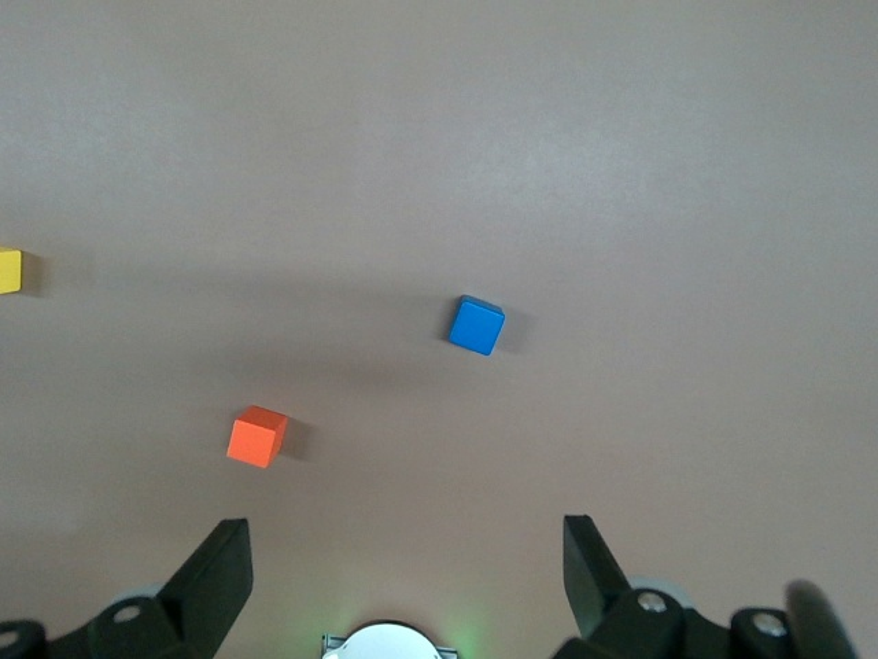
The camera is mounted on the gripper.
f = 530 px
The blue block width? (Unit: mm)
49mm

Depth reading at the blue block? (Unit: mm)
582mm

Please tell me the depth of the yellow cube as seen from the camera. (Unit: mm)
613mm

